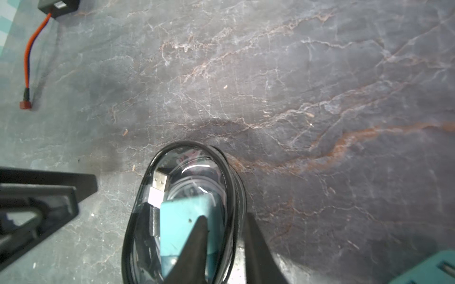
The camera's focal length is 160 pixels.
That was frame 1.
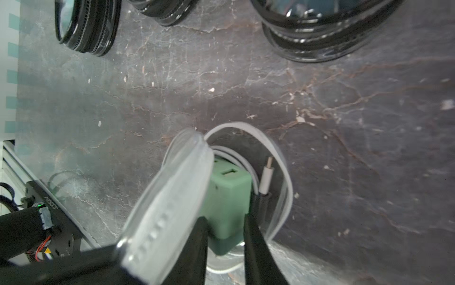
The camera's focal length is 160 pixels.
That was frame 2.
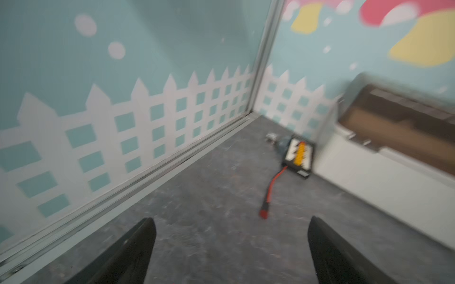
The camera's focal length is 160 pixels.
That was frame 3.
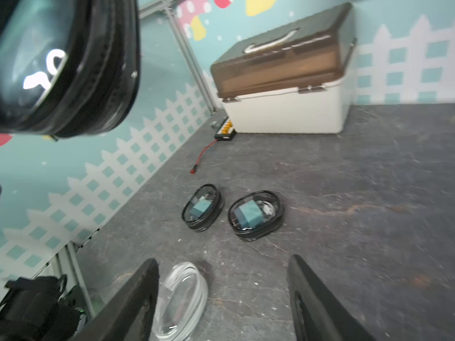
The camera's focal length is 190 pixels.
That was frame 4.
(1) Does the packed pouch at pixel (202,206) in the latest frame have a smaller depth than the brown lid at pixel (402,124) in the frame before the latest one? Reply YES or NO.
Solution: NO
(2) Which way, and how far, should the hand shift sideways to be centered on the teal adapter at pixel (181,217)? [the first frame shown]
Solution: Left: 2.8 cm
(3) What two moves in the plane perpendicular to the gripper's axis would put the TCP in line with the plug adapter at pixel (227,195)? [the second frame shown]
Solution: Right: 0.2 cm, up: 2.2 cm
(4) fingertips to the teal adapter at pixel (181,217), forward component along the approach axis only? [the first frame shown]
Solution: About 1.0 cm
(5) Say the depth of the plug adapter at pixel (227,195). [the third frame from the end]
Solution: About 8.8 cm
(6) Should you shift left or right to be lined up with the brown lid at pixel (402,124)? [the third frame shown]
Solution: Right
